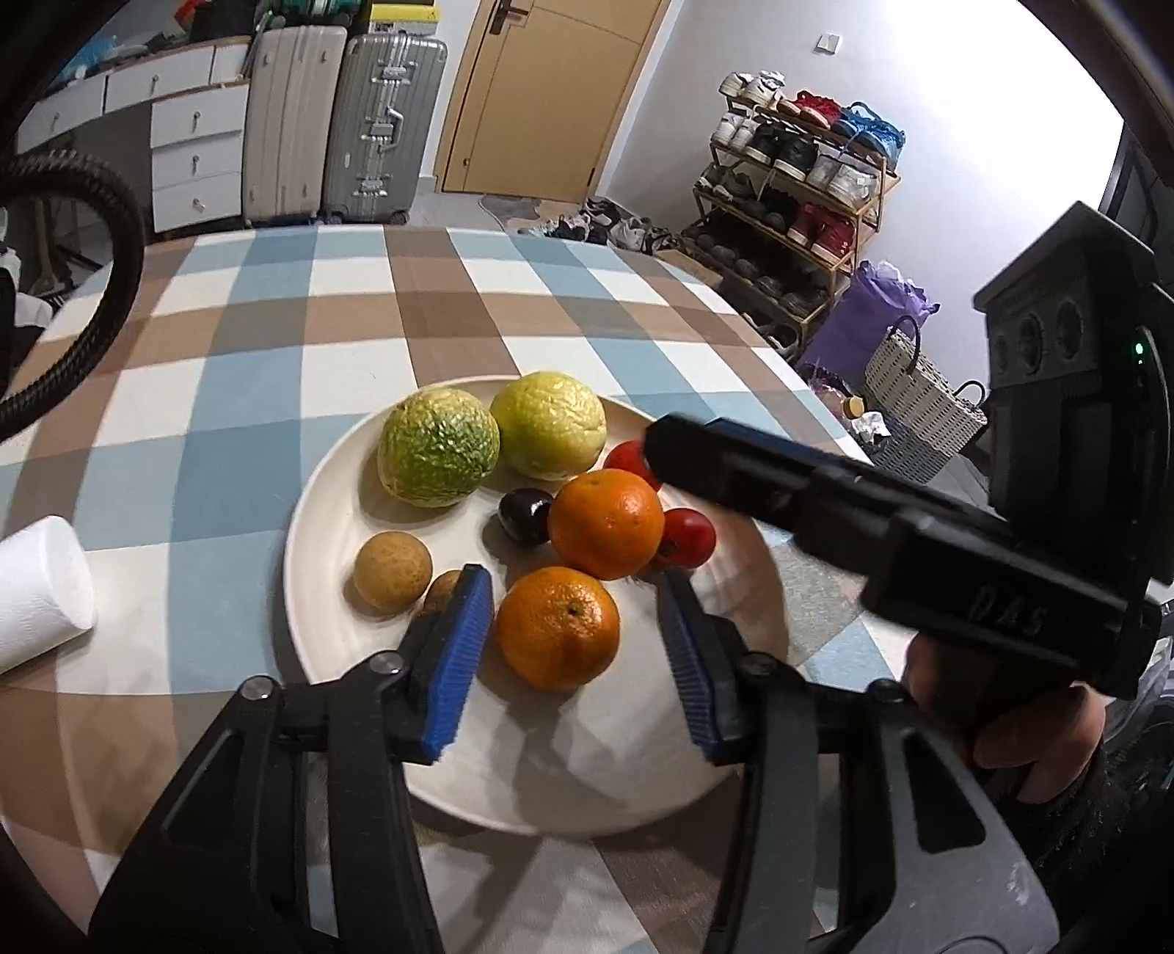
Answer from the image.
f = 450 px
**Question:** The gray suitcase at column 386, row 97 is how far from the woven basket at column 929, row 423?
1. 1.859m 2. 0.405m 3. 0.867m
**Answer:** 1.

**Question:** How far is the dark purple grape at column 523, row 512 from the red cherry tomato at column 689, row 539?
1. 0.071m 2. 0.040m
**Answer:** 1.

